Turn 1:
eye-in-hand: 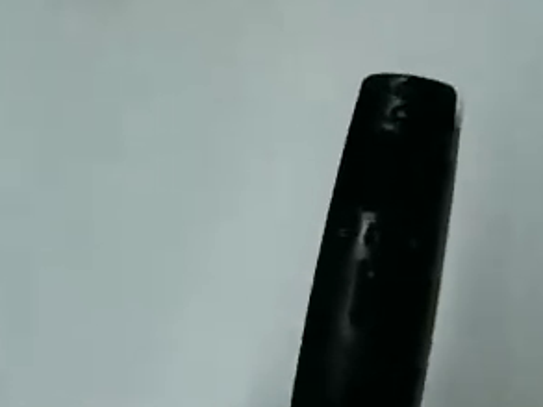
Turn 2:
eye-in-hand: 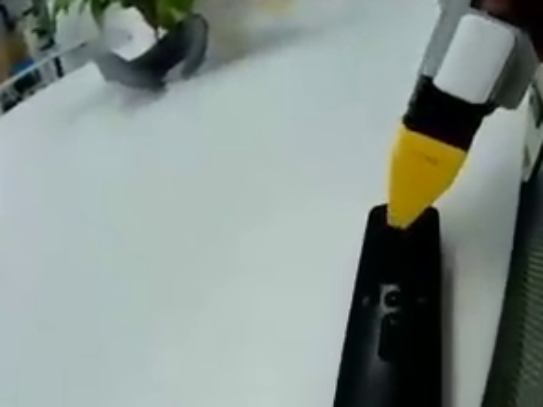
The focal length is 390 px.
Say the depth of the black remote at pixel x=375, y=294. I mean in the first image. Roughly 12.1 centimetres.
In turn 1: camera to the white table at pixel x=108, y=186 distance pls I'd estimate 18.4 centimetres.
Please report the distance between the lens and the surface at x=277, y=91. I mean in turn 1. 17.5 centimetres from the camera.
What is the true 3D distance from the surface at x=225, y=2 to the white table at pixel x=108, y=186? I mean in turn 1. Around 12.1 centimetres, point to point.
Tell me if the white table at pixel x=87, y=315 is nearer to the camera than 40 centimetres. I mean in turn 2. yes
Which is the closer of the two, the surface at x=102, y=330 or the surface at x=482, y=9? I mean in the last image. Going with the surface at x=482, y=9.
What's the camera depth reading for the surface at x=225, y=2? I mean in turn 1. Roughly 21.1 centimetres from the viewpoint.
